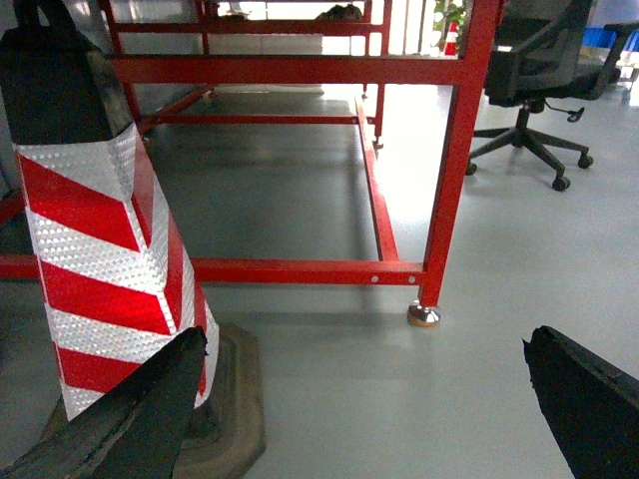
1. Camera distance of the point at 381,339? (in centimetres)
About 89.2 centimetres.
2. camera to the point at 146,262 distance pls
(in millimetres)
The camera is 506 millimetres from the point at 146,262.
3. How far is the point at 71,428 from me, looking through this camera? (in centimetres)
Looks like 6.5 centimetres.
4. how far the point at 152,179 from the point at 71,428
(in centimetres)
Straight line: 53.8 centimetres.
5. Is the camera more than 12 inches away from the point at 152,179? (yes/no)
Yes
